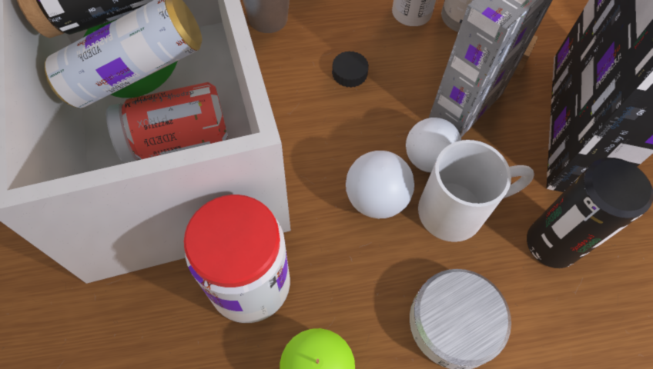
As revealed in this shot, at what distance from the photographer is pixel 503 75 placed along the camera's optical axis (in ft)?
1.760

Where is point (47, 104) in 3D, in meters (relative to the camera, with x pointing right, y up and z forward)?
(-0.253, 0.073, 0.477)

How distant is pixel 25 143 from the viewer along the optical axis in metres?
0.406

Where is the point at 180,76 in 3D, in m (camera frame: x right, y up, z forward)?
(-0.169, 0.125, 0.608)

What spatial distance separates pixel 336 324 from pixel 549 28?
0.455 meters

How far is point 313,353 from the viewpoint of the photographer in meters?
0.420

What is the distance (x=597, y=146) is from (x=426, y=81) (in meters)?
0.210

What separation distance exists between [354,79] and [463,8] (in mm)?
157

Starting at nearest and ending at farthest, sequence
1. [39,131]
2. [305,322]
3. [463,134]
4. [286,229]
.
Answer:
[39,131]
[305,322]
[286,229]
[463,134]

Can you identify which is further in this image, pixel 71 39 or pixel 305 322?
pixel 71 39

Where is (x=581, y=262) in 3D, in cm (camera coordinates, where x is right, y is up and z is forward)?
(25.2, -7.7, 52.0)

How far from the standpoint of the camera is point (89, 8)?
17.74 inches

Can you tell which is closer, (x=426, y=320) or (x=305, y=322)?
(x=426, y=320)

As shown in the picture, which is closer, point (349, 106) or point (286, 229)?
point (286, 229)

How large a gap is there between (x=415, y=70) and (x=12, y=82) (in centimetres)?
41.3

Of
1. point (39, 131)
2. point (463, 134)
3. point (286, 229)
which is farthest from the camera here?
point (463, 134)

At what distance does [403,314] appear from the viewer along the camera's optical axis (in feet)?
1.618

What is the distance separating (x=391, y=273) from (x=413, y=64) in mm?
261

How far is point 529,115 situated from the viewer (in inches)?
23.52

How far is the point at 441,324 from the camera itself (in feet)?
1.493

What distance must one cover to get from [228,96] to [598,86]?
1.238 feet

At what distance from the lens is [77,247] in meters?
0.430

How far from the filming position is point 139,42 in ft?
1.457
